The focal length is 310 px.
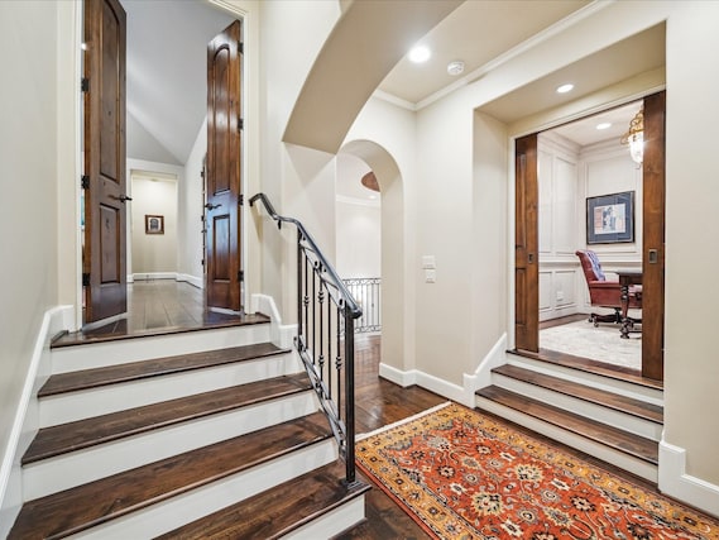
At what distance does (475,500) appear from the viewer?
1.71 meters

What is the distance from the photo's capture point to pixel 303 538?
4.43ft

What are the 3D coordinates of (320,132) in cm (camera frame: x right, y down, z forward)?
(-26, -93, 211)

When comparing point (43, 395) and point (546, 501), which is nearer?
point (43, 395)

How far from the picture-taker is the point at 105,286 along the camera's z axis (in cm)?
223

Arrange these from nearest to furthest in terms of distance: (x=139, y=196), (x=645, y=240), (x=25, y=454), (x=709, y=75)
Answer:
(x=25, y=454), (x=709, y=75), (x=645, y=240), (x=139, y=196)

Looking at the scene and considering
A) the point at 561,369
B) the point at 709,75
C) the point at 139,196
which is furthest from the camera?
the point at 139,196

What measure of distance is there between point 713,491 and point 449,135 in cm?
302

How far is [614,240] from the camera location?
5.28 meters

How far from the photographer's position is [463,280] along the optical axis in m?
2.89

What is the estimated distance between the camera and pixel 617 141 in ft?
16.9

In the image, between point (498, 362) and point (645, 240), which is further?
point (498, 362)

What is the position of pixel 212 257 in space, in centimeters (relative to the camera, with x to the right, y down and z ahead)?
(-134, -12, 288)

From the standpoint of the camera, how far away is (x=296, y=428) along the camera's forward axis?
68.2 inches

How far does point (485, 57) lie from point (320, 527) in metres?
3.39

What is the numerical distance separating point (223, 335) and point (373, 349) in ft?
9.97

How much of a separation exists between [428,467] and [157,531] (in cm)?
148

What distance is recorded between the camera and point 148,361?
1845 millimetres

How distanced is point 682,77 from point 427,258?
213 cm

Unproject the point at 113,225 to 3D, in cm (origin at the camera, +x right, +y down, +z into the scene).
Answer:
(-182, -33, 234)

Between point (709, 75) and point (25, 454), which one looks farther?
point (709, 75)

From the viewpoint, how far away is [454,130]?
9.74 feet

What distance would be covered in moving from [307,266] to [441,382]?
1.90 metres
